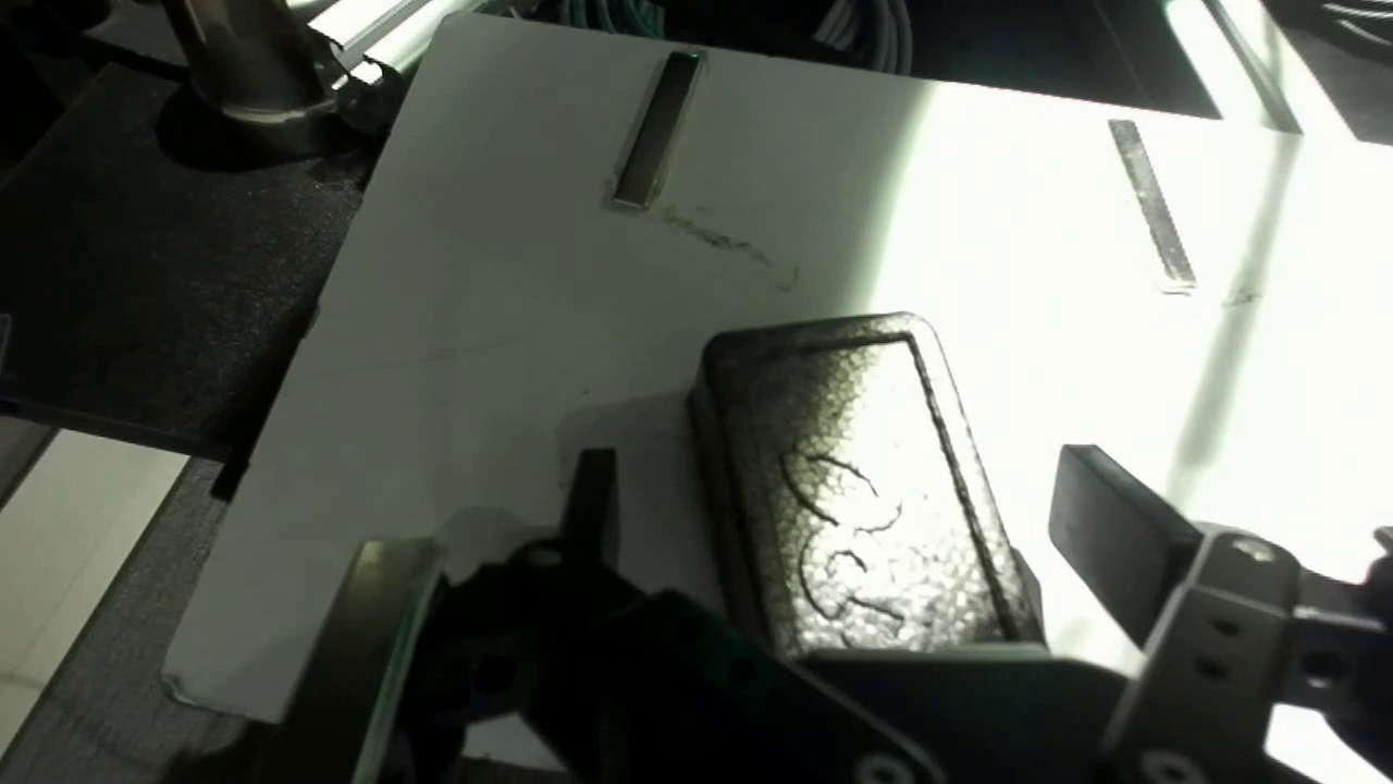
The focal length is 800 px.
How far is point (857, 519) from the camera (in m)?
0.145
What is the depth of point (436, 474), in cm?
18.0
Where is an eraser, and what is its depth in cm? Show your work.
Pixel: (849, 458)
Edges: (716, 519), (978, 464)
Apparent size = √((978 - 716)² + (519 - 464)²) = 268 px
True size ≈ 5.1 cm
Depth = focal length · true size / apparent size = 800 · 5.1 / 268 = 15.2 cm
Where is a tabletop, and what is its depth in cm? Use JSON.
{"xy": [490, 283], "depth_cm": 20.6}
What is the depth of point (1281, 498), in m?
0.183
